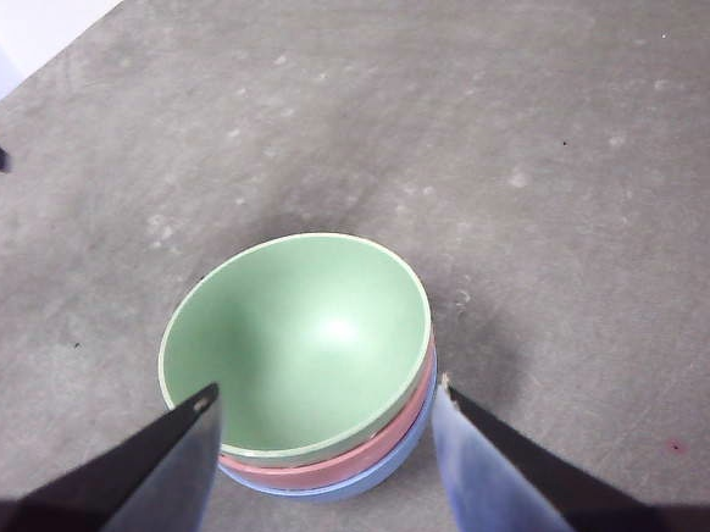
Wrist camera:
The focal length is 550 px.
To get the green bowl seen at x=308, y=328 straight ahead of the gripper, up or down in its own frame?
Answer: Move the gripper down.
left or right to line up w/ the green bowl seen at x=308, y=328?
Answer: Left, as far as I can tell.
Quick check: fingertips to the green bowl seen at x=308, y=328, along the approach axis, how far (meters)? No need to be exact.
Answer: Estimated 0.21 meters.
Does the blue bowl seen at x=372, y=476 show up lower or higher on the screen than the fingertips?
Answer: The blue bowl seen at x=372, y=476 is lower in the image.
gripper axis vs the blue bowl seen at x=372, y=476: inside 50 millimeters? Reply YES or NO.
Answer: NO
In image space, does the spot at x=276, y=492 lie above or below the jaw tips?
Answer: The spot at x=276, y=492 appears below the jaw tips in the image.
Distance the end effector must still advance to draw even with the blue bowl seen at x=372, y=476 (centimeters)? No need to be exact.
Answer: Estimated 10 centimeters.
